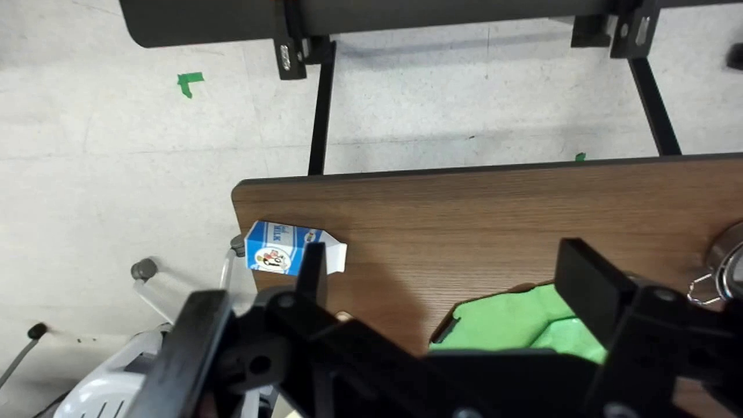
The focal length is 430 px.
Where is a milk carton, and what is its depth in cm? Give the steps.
Location: (278, 247)
Opposite edges: (290, 276), (298, 227)
Size in the image = sqrt((298 - 290)^2 + (276 - 227)^2) = 50 px
True size ≈ 5.5 cm
Depth = focal length * true size / size in the image = 430 * 5.5 / 50 = 47.3 cm
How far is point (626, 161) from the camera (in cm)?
41.0
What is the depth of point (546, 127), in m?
1.101
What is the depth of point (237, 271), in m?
1.507
